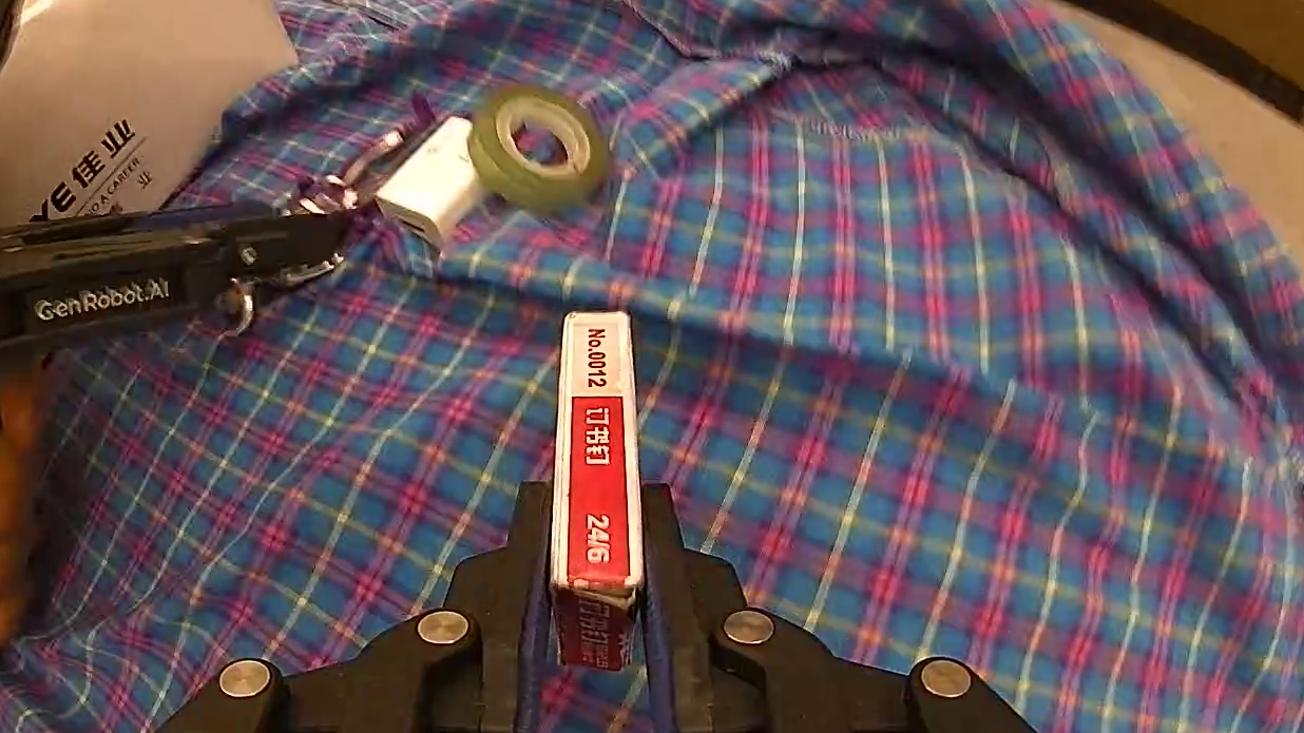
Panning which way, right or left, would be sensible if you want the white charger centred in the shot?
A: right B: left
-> B
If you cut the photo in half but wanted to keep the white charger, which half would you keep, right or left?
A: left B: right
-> A
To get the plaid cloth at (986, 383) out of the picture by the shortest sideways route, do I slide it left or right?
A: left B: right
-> B
